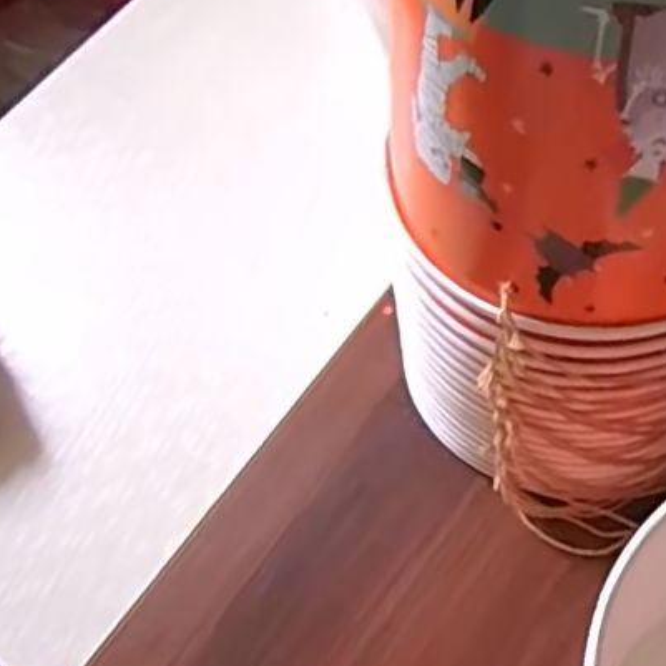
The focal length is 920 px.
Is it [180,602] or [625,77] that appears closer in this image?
[625,77]

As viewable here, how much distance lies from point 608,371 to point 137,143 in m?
0.383

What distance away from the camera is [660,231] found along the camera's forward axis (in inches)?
10.76

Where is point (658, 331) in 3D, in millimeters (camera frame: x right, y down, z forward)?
(114, -1, 314)

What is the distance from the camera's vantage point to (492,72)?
9.83 inches

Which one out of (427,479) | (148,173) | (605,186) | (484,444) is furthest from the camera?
(148,173)

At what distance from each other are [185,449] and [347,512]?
0.306 feet

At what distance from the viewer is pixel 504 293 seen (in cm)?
30.2

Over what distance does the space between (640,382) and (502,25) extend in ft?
0.530

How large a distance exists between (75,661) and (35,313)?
20.9cm

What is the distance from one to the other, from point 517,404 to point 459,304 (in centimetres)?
5.2

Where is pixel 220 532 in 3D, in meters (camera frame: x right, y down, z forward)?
(-0.054, 0.098, 0.450)

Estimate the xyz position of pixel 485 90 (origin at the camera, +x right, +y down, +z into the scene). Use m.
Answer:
(0.042, -0.065, 0.256)

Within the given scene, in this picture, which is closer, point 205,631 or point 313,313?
point 205,631

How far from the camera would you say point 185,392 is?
503mm

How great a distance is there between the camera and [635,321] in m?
0.307

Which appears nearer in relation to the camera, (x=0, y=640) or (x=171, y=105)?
(x=0, y=640)

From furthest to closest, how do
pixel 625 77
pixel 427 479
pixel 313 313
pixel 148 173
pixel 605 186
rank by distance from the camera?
pixel 148 173 > pixel 313 313 > pixel 427 479 > pixel 605 186 > pixel 625 77

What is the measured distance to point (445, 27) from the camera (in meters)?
0.254

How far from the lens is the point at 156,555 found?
0.447 metres

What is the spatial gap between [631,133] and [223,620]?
29.1cm

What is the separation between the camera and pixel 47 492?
1.564 ft

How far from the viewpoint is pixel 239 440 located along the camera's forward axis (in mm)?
478
